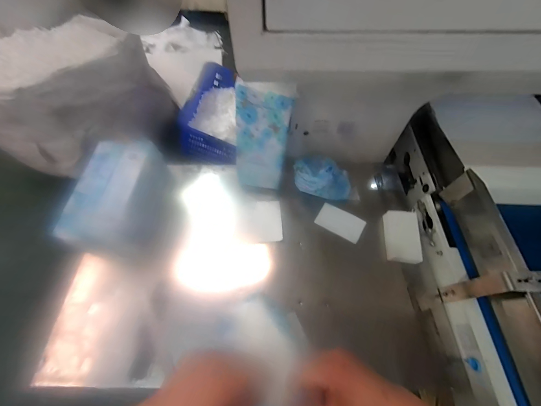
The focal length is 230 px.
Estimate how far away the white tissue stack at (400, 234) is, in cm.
72.9
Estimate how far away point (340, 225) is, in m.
0.798
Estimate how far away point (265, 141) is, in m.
0.695
